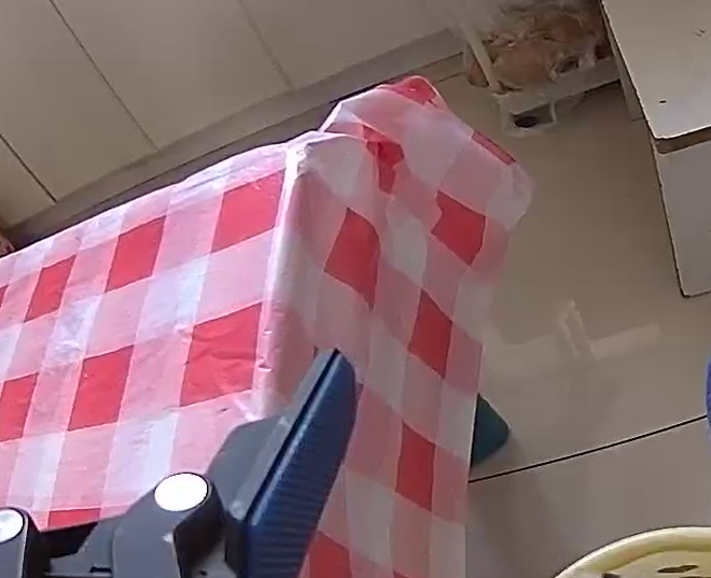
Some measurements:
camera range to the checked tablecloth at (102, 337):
451mm.
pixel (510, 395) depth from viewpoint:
753mm.
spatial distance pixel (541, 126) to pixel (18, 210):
1360mm.
